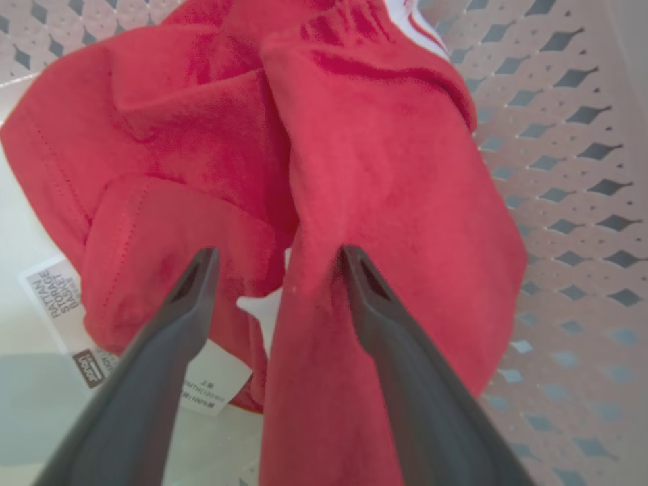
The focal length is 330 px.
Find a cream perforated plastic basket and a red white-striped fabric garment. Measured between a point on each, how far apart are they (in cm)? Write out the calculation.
Cream perforated plastic basket: at (568, 203), depth ≈ 11.2 cm
Red white-striped fabric garment: at (386, 169), depth ≈ 10.7 cm
Offset across the image ≈ 6.6 cm
Depth offset = 11.2 - 10.7 = 0.5 cm
Total distance = √(offset across the image² + depth offset²) = √(6.6² + 0.5²) = 6.6 cm
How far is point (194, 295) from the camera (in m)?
0.085
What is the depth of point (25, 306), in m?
0.136
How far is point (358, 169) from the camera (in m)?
0.103
